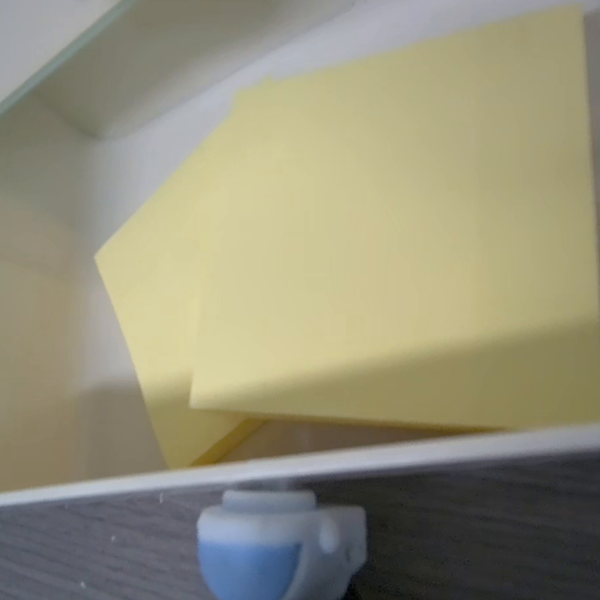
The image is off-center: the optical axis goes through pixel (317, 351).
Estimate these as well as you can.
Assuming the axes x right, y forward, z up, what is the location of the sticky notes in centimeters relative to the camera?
[1.8, 8.2, 2.2]
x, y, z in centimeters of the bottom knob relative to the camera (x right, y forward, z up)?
[-0.6, 6.7, -2.9]
